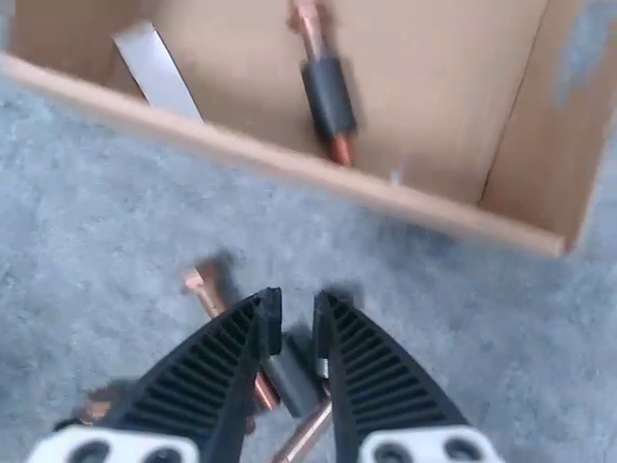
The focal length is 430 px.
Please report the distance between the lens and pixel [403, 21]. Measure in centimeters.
20

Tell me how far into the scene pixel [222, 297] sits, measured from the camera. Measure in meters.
0.19

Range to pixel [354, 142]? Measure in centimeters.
20

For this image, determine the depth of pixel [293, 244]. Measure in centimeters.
20

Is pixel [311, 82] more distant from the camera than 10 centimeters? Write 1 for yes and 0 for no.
1

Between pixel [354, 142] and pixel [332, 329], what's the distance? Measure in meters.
0.11

